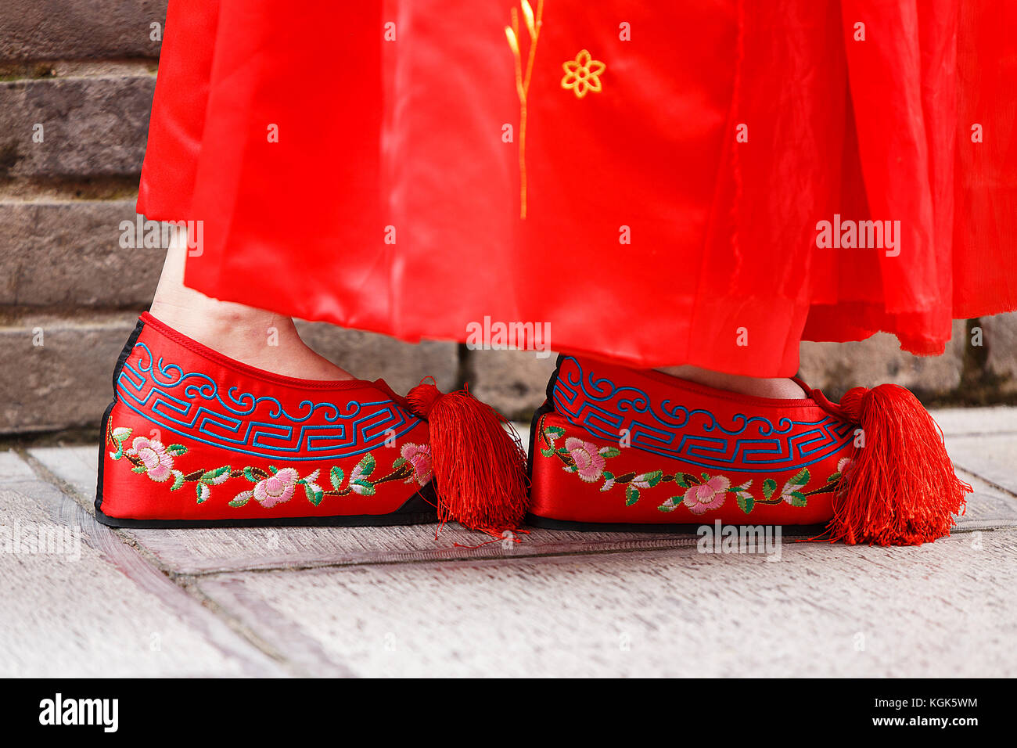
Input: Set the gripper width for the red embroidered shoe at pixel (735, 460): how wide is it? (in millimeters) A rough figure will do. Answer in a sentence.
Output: A gripper closing on the red embroidered shoe at pixel (735, 460) needs an opening of about 77 millimetres.
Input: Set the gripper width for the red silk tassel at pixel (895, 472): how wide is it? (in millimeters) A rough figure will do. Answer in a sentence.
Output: A gripper closing on the red silk tassel at pixel (895, 472) needs an opening of about 68 millimetres.
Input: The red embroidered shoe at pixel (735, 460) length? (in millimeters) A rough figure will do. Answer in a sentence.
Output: Judging from the image, the red embroidered shoe at pixel (735, 460) is about 272 millimetres long.
